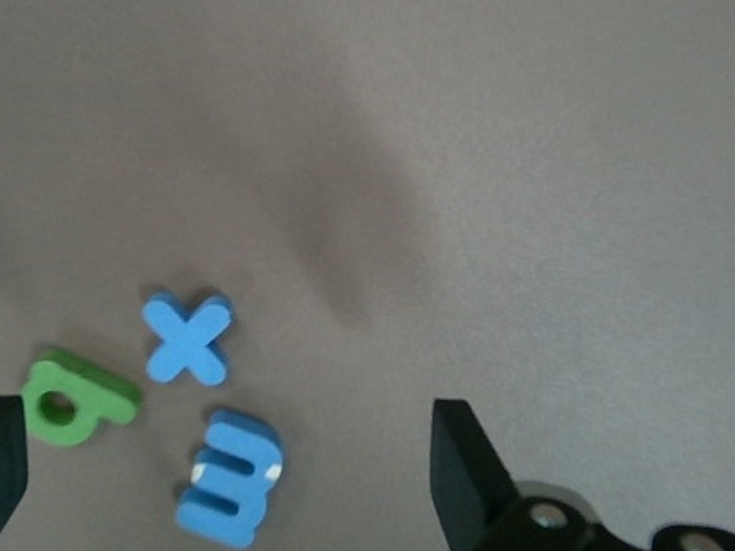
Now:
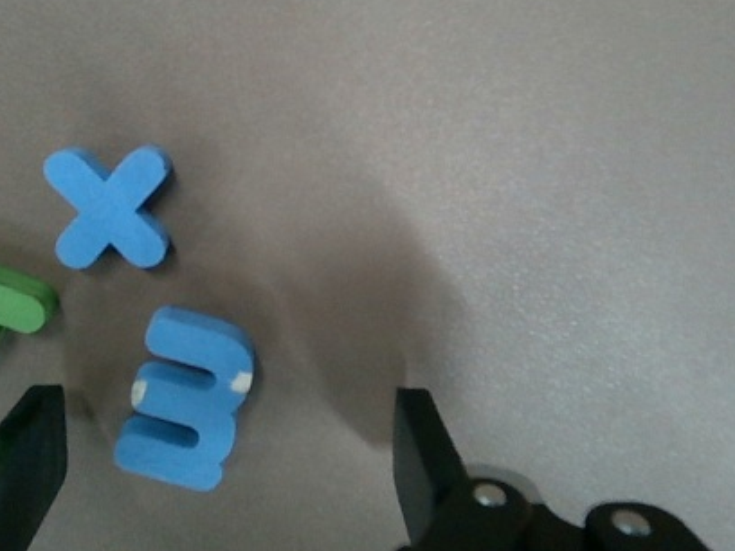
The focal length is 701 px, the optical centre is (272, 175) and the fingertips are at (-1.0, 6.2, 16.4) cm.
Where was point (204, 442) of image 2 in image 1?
[242, 513]
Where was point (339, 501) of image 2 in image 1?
out of view
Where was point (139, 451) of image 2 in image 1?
[194, 515]
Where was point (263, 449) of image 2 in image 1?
[286, 520]
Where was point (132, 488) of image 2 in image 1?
[185, 543]
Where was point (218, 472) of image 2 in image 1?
[251, 535]
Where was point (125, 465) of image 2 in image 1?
[182, 524]
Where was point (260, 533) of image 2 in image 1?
out of view
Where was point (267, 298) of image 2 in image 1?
[297, 412]
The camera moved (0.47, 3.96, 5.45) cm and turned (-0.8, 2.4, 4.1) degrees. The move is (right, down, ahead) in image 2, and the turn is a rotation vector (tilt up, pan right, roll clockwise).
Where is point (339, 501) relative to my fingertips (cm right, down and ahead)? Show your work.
Same point in image 1: out of view, so can't triangulate
Depth ≈ 15.7 cm
Right of the camera = (x − centre x) × depth / focal length = (339 − 272) × 15.7 / 701 = 1.5 cm
Down from the camera = (y − centre y) × depth / focal length = (501 − 175) × 15.7 / 701 = 7.3 cm
From the fingertips = (right, down, depth) − fingertips = (1.5, 7.3, 15.7) − (-1.0, 6.2, 16.4) = (2.5, 1.1, -0.7) cm
Between the fingers? maybe
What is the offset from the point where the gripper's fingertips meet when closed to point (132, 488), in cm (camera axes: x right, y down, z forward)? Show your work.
Same point in image 1: (185, 543)
Lens distortion: small
Without the rotation = (185, 543) rotated by (0.8, -2.4, -4.1) degrees = (182, 539)
Disparity in y = 539 − 488 = 51 px
Pixels from centre = 539 − 175 = 364 px
Depth = (focal length × move down − pixels from centre × move ahead) / disparity = (701 × 3.96 − 364 × 5.45) / 51 = (2775.96 − 1983.8) / 51 = 792.16 / 51 = 15.5 cm
Right of the camera = (x − centre x) × depth / focal length = (132 − 272) × 15.5 / 701 = -3.1 cm
Down from the camera = (y − centre y) × depth / focal length = (488 − 175) × 15.5 / 701 = 6.9 cm
From the fingertips = (right, down, depth) − fingertips = (-3.1, 6.9, 15.5) − (-1.0, 6.2, 16.4) = (-2.1, 0.7, -0.9) cm
Between the fingers? maybe
